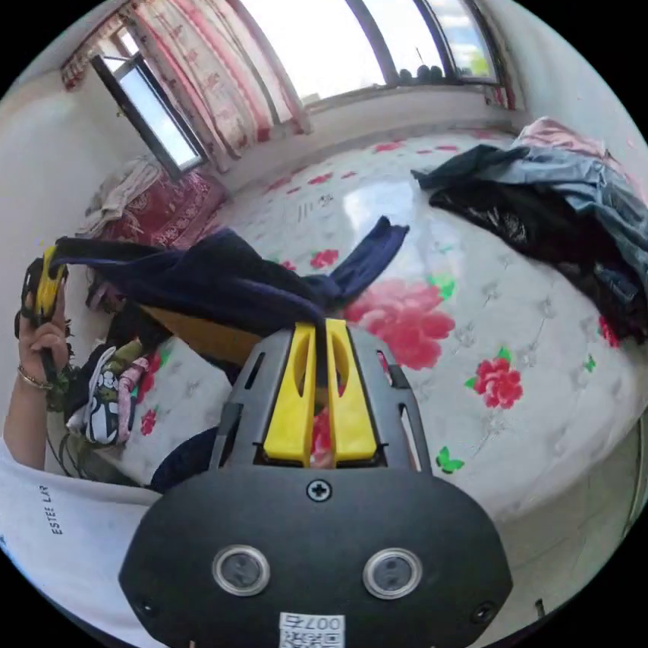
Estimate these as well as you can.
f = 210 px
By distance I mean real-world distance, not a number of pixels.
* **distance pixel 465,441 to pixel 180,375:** 66 centimeters
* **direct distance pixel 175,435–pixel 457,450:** 57 centimeters
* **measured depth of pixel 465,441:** 23 centimeters
